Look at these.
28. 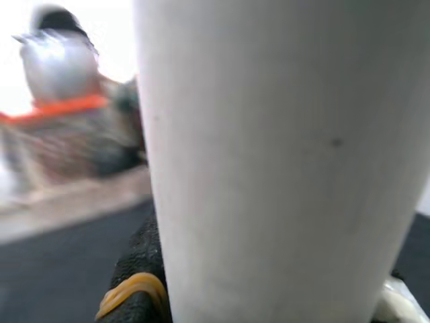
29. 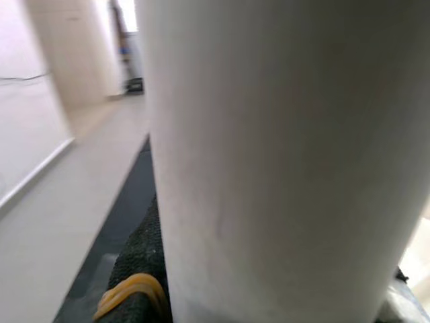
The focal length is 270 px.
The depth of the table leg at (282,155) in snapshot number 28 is 4.4 cm.
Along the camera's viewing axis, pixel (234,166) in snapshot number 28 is 4.6 cm out.
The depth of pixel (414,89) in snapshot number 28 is 4.1 cm.
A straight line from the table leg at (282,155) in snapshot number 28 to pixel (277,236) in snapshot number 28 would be 1.6 cm long.
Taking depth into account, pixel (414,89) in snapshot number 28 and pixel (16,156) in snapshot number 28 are 112.6 cm apart.
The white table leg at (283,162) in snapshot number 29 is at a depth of 4.5 cm.
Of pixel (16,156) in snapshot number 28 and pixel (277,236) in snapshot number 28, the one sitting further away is pixel (16,156) in snapshot number 28.
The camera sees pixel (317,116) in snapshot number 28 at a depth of 4.1 cm.
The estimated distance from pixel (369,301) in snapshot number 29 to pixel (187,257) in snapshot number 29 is 4.3 cm.
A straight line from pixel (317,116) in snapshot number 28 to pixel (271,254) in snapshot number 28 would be 2.7 cm long.
